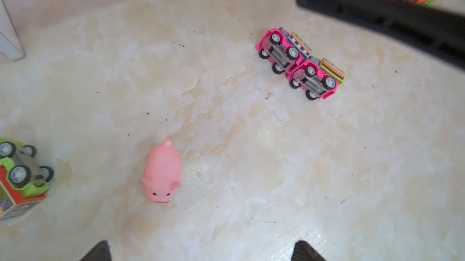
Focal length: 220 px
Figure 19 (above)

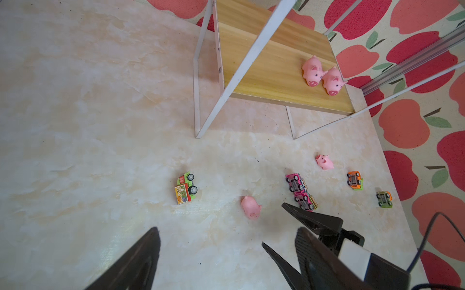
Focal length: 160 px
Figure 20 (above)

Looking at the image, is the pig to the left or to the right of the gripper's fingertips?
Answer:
right
